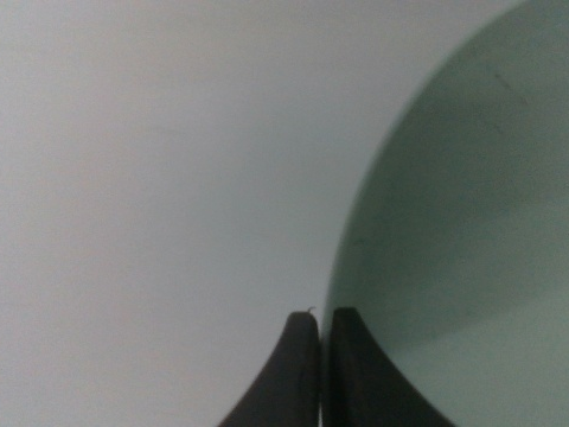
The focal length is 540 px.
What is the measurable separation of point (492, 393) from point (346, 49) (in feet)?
0.65

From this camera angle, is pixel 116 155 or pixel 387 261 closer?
pixel 387 261

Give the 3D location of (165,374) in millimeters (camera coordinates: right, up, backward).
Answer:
(-54, -73, -248)

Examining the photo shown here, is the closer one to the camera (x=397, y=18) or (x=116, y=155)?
(x=116, y=155)

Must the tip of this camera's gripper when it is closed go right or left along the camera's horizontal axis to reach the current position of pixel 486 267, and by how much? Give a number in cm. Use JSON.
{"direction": "right", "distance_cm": 5.0}

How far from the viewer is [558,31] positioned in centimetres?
15.7

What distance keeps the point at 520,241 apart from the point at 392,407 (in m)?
0.10

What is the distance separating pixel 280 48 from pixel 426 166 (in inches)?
6.20

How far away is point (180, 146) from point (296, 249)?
0.254 ft

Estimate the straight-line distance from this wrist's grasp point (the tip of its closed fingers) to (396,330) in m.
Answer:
0.04

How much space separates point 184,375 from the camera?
9.81 inches

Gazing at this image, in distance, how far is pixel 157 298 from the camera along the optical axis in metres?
0.26

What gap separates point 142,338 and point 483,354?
0.16 m

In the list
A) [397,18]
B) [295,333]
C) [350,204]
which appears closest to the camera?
[295,333]

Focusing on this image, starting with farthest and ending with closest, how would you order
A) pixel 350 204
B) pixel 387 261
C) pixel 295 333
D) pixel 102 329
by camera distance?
pixel 350 204
pixel 102 329
pixel 387 261
pixel 295 333

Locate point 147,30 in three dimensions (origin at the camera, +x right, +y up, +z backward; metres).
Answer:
(-0.070, 0.094, -0.281)

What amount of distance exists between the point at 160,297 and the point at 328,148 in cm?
11.1

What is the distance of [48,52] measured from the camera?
27.3cm

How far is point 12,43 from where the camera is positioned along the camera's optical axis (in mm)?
273

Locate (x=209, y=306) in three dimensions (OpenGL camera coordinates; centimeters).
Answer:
(-3.6, -4.4, -25.6)

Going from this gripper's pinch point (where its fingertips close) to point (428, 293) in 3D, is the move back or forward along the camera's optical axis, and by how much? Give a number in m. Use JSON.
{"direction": "forward", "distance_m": 0.035}

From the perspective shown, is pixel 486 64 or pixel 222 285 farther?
pixel 222 285

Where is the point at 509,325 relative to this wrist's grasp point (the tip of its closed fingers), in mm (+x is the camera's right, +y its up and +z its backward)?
(57, -4, -38)

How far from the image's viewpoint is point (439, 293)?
0.15 metres

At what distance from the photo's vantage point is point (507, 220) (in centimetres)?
15.7

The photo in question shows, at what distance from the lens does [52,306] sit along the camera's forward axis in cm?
25.0

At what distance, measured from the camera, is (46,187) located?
260 millimetres
